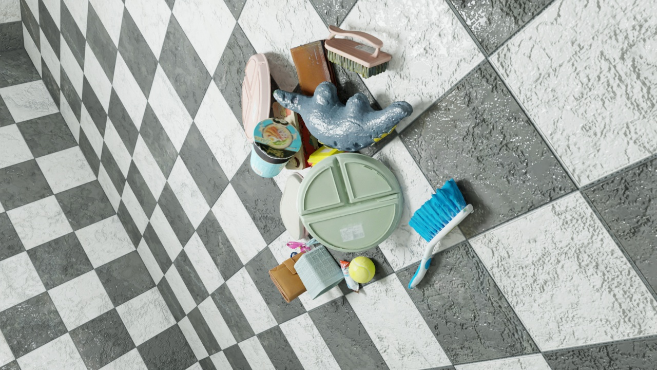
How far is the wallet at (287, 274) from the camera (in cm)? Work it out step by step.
Edge pixels: (269, 274), (303, 252)
Physical span ≈ 11.6 cm
Span in pixels = sqrt((303 - 269)^2 + (274 - 252)^2) = 40 px
Focal length ≈ 470 px
Depth = focal length * physical span / span in pixels = 470 * 11.6 / 40 = 136.3 cm
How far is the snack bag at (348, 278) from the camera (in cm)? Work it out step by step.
Edge pixels: (342, 260), (356, 292)
Physical span ≈ 9.2 cm
Span in pixels = sqrt((356 - 342)^2 + (292 - 260)^2) = 35 px
Depth = focal length * physical span / span in pixels = 470 * 9.2 / 35 = 123.5 cm
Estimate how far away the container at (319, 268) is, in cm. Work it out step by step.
Edge pixels: (307, 251), (330, 289)
Physical span ≈ 12.3 cm
Span in pixels = sqrt((330 - 307)^2 + (289 - 251)^2) = 44 px
Depth = focal length * physical span / span in pixels = 470 * 12.3 / 44 = 131.4 cm
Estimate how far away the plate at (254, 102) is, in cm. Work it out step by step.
Edge pixels: (252, 55), (252, 142)
Physical span ≈ 21.8 cm
Span in pixels = 142 - 55 = 87 px
Depth = focal length * physical span / span in pixels = 470 * 21.8 / 87 = 117.8 cm
